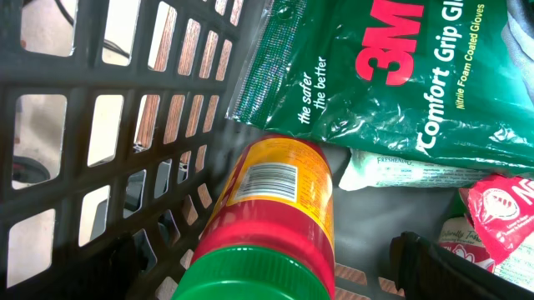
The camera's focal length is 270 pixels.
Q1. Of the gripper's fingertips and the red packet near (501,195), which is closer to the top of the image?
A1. the red packet near (501,195)

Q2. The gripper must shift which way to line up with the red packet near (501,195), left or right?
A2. right

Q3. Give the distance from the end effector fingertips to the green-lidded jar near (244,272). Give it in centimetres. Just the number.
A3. 3

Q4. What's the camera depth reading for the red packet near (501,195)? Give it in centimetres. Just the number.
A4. 13

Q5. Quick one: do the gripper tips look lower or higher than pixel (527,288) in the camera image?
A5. higher

